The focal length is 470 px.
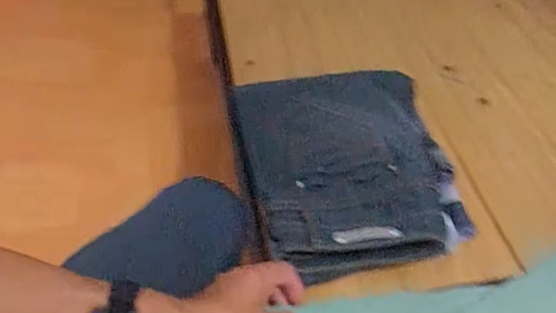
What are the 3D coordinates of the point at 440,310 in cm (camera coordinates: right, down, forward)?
(17.6, 16.7, 50.9)

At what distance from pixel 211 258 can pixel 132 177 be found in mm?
826

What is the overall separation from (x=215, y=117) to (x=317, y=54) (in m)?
0.296

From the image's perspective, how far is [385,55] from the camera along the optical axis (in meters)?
1.201

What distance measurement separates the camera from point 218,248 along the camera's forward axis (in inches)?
21.51

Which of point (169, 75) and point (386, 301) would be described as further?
point (169, 75)

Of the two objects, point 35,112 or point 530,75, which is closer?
point 530,75

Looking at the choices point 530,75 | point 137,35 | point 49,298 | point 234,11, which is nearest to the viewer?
point 49,298

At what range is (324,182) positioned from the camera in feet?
1.881

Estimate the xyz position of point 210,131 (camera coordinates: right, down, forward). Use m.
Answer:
(-0.169, -0.062, 1.168)

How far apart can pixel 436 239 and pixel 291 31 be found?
0.698 metres

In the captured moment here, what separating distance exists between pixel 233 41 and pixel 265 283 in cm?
69.8

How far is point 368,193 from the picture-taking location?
55.8 centimetres

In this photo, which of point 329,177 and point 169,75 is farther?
point 169,75

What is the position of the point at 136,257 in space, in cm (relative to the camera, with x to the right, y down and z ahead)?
(-15.7, 11.2, 52.4)

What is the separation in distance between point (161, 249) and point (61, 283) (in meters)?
0.168

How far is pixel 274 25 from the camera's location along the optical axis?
105.2 centimetres

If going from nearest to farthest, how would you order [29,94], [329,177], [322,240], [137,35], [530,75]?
[322,240]
[329,177]
[530,75]
[137,35]
[29,94]

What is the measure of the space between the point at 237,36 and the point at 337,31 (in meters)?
0.258

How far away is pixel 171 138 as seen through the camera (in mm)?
1216

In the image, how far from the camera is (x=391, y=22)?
3.718 feet

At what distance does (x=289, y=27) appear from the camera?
106.6 cm

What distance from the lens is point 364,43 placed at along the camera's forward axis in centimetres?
117.6
